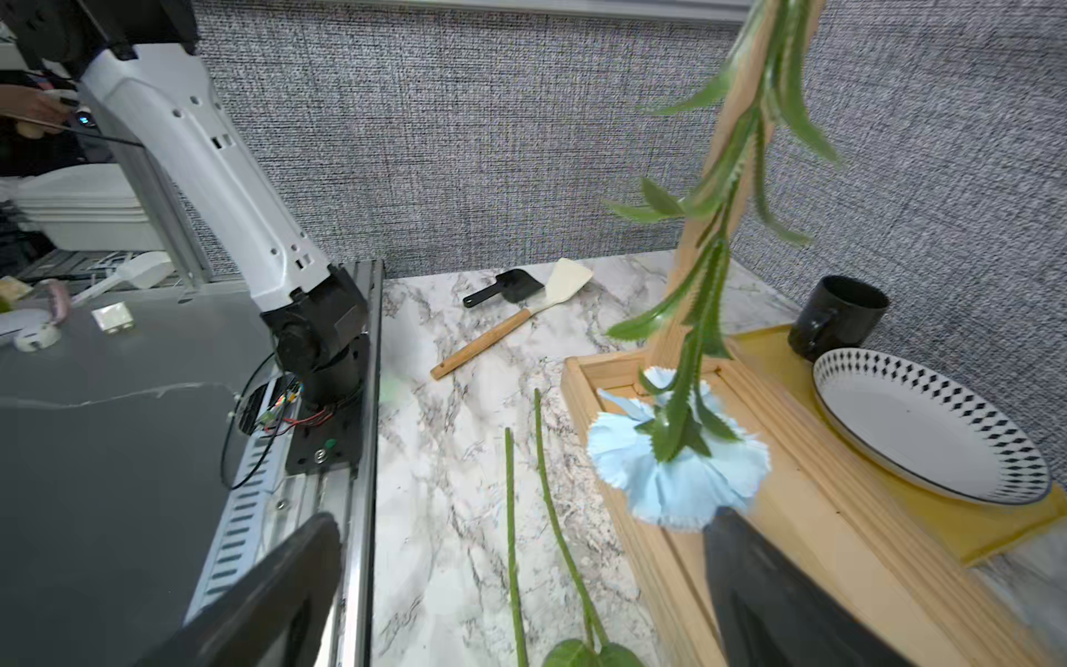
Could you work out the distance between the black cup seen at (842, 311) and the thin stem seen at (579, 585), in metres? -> approximately 0.470m
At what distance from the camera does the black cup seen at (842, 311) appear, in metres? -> approximately 0.492m
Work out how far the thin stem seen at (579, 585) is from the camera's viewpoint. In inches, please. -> approximately 12.5in
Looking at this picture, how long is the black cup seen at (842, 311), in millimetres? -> approximately 128mm
